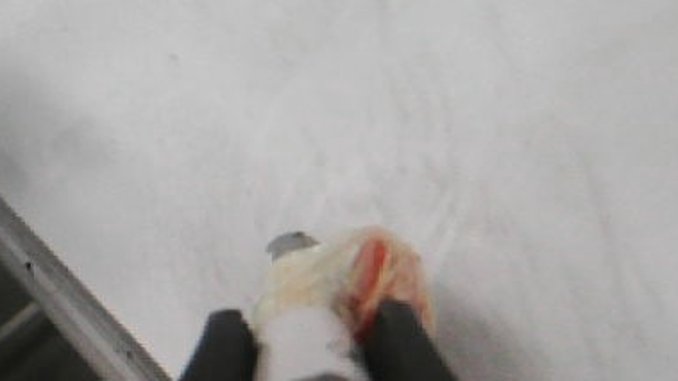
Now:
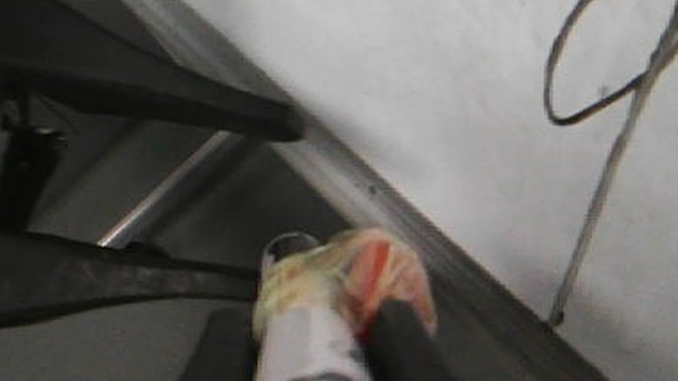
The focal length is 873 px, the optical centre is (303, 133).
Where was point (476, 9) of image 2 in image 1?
[217, 197]
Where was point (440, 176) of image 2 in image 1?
[185, 340]
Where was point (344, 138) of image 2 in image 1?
[109, 305]
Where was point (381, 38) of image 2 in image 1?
[144, 217]
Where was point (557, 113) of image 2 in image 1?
hidden
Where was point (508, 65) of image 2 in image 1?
[239, 245]
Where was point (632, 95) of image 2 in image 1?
hidden
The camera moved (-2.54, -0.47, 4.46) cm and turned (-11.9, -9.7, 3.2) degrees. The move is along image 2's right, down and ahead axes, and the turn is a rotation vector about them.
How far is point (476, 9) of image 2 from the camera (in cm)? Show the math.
In image 1: (217, 197)
Lens distortion: small
Corrected for the turn = (217, 197) rotated by (11.9, 9.7, -3.2) degrees = (364, 15)
Parallax in x = 364 - 476 = -112 px
Pixels from centre = 364 - 303 = 61 px
Depth = (focal length * move right - pixels from centre * move ahead) / parallax = (873 * (-2.54) - 61 * 4.46) / (-112) = (-2217.42 - 272.06) / (-112) = -2489.48 / (-112) = 22.2 cm
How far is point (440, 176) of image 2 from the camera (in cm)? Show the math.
In image 1: (185, 340)
Lens distortion: small
Corrected for the turn = (185, 340) rotated by (11.9, 9.7, -3.2) degrees = (341, 156)
Parallax in x = 341 - 440 = -99 px
Pixels from centre = 341 - 303 = 38 px
Depth = (focal length * move right - pixels from centre * move ahead) / parallax = (873 * (-2.54) - 38 * 4.46) / (-99) = (-2217.42 - 169.48) / (-99) = -2386.9 / (-99) = 24.1 cm
